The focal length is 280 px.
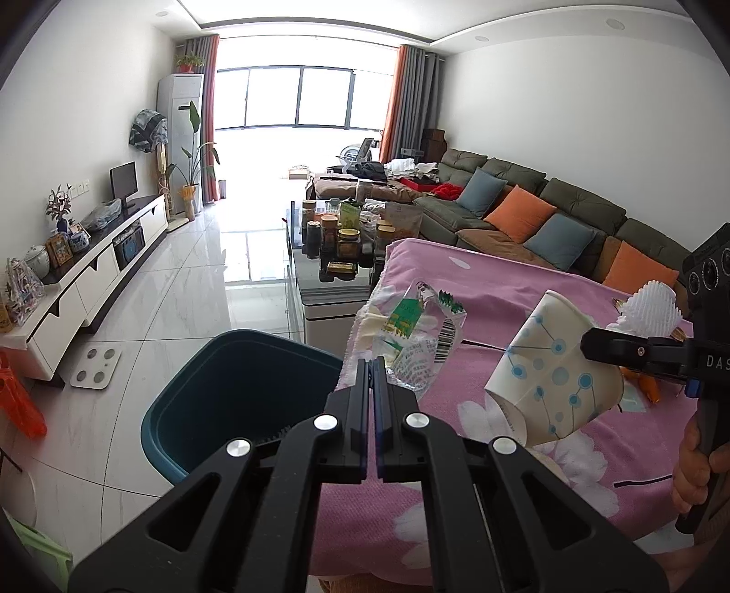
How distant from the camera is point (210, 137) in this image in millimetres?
2592

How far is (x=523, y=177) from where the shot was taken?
6.181ft

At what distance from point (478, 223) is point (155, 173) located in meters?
3.177

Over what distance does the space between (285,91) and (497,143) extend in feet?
11.520

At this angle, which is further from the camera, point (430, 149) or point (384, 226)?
point (430, 149)

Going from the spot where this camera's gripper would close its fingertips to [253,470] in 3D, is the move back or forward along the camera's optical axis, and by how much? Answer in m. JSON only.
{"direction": "back", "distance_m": 0.074}

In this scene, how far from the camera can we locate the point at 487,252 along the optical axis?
1506 millimetres

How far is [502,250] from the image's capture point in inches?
58.92

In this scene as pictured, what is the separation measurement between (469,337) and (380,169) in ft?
9.521

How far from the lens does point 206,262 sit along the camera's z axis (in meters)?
1.836

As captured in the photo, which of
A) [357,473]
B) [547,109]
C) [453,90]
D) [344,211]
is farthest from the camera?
[453,90]

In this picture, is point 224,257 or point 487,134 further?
point 487,134

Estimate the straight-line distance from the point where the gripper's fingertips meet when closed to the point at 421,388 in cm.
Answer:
3.0

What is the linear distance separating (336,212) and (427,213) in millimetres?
1024

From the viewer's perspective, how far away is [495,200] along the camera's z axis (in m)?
1.994

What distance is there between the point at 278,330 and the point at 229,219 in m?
1.933

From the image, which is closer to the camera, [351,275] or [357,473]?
[357,473]

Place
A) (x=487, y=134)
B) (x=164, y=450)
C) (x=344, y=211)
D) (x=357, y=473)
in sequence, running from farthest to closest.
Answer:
1. (x=487, y=134)
2. (x=344, y=211)
3. (x=164, y=450)
4. (x=357, y=473)

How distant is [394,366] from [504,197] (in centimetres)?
225.6

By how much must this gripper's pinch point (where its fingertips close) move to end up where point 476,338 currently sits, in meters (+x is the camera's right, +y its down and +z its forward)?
(0.112, 0.012, 0.144)

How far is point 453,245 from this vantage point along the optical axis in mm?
1846

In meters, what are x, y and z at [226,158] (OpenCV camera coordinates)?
(-2.331, -2.220, 3.791)

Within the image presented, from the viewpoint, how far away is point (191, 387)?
0.237 m

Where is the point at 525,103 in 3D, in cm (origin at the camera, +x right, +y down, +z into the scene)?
(147.9, -177.9, 186.9)

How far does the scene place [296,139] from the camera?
416.3 cm

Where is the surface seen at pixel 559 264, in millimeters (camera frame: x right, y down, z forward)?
(1124, -171, 1370)

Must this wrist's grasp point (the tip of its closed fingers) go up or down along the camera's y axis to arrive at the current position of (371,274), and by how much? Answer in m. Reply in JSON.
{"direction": "up", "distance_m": 0.107}
